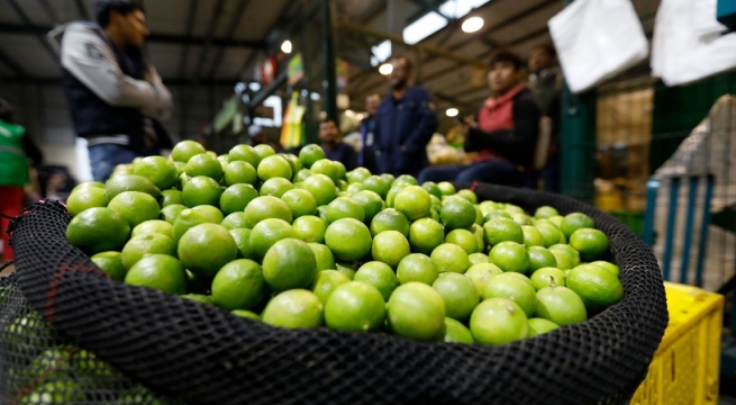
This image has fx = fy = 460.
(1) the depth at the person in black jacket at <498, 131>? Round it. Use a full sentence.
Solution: The distance from the camera to the person in black jacket at <498, 131> is 3.0 m.
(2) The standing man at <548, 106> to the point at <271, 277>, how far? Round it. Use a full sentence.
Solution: The vector from the standing man at <548, 106> to the point at <271, 277> has a length of 3.0 m.
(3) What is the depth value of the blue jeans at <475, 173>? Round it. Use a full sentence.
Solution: The camera sees the blue jeans at <475, 173> at a depth of 2.6 m.
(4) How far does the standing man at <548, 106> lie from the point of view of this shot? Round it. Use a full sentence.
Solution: Relative to the camera, the standing man at <548, 106> sits at a depth of 3.5 m.
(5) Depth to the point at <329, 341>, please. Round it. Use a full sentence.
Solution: Looking through the camera, the point at <329, 341> is about 1.0 m away.
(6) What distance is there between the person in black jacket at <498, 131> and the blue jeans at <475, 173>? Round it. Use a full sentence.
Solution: The straight-line distance between the person in black jacket at <498, 131> and the blue jeans at <475, 173> is 0.6 m.
